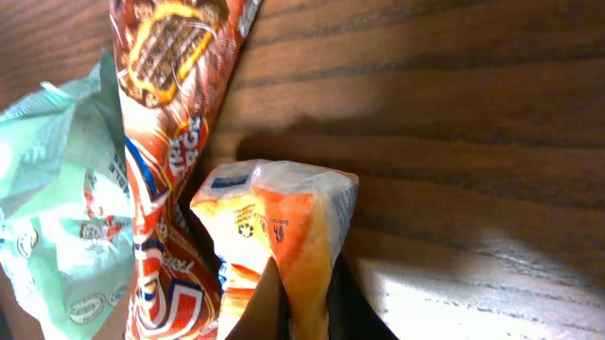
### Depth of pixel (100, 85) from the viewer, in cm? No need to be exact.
11 cm

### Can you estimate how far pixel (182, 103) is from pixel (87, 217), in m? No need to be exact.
0.07 m

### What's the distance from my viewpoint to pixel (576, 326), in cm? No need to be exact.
8 cm

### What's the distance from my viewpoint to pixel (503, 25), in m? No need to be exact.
0.07 m

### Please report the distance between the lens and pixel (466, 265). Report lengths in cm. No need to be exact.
9 cm

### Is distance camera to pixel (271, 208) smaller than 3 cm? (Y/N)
N

